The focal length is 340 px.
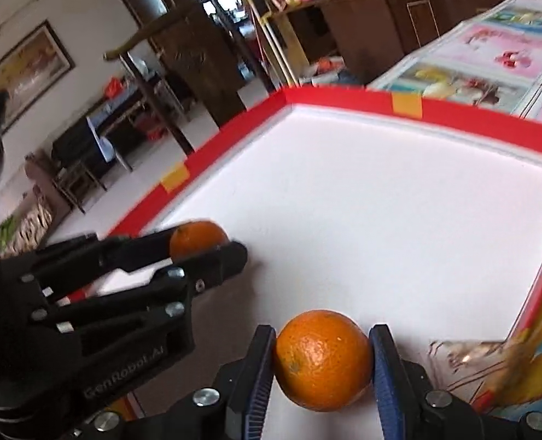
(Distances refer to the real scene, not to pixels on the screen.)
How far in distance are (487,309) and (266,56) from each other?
2.22 metres

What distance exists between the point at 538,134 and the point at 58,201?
4.17m

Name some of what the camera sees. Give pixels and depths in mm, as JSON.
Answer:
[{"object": "big orange", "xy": [322, 361], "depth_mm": 96}]

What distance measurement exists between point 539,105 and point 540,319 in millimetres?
178

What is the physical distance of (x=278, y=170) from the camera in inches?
9.42

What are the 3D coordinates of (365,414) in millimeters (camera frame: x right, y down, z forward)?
(33, 71, 105)

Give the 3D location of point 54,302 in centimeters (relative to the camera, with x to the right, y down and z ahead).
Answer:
(-10.8, 3.7, 13.8)

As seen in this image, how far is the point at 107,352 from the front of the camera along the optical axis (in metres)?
0.09

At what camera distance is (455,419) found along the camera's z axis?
0.06 metres

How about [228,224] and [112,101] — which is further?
[112,101]

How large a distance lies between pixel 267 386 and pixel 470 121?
18.5 cm

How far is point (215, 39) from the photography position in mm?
3096

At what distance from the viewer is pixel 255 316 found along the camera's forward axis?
0.523 ft

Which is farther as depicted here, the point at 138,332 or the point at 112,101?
the point at 112,101

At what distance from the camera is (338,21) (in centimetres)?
135.8

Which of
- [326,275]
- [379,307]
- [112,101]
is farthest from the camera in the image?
[112,101]

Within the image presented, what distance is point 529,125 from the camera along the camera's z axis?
5.53 inches

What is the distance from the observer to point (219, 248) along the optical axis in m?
0.16
